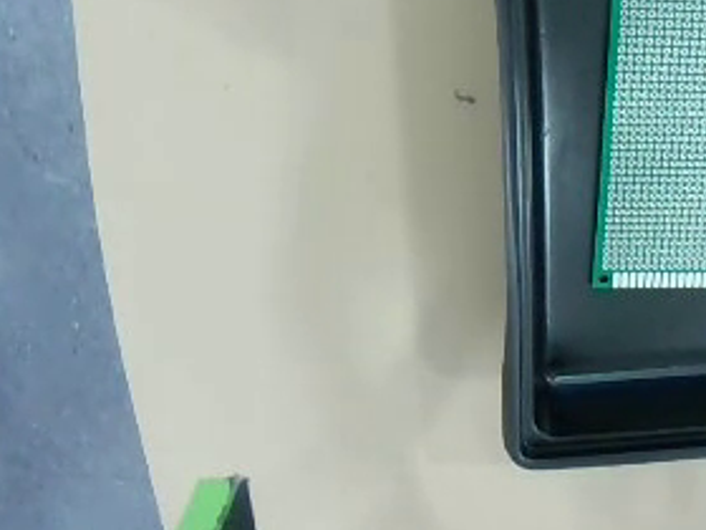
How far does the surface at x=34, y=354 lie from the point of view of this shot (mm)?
That's 1410 millimeters.
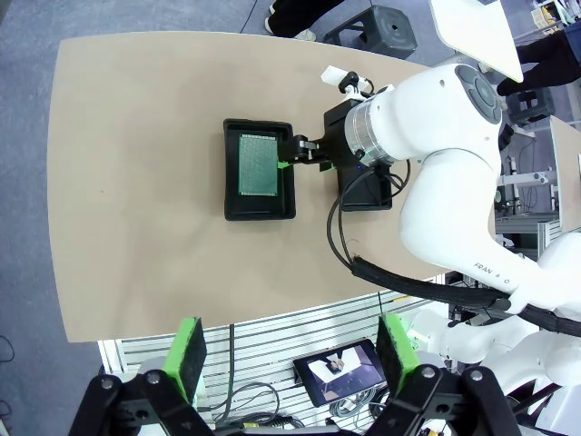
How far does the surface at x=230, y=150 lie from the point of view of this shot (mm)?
That's 607 millimeters.
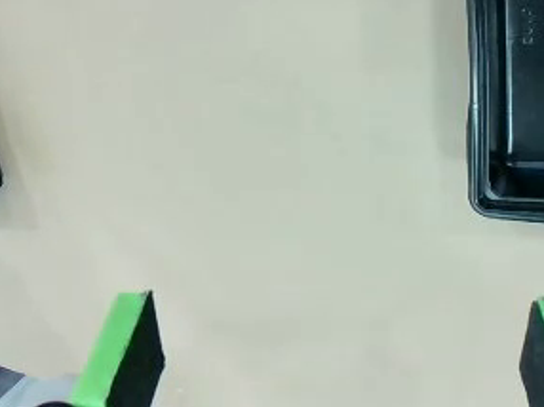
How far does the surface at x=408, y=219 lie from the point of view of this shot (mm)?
That's 334 millimeters.
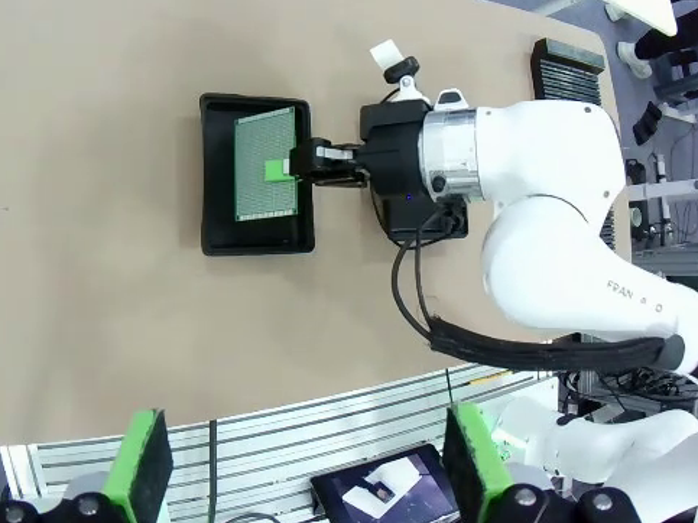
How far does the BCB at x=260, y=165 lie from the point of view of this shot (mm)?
That's 558 millimeters.
